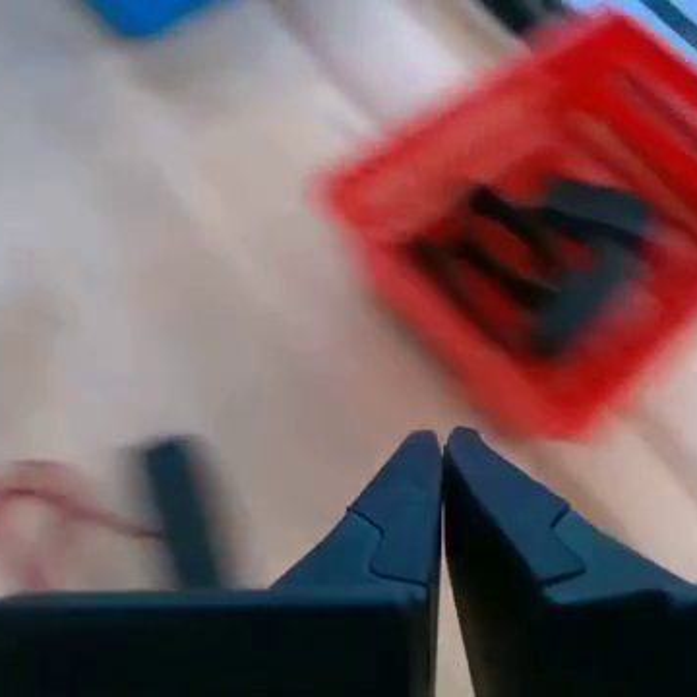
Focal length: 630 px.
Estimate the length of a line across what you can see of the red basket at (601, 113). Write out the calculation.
Actual size ≈ 11.0 cm
Edges: (476, 87), (684, 326)
Size in the image = sqrt((684 - 476)^2 + (326 - 87)^2) = 317 px
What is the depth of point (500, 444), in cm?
22.9
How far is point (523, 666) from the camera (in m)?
0.06
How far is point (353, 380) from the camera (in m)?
0.23
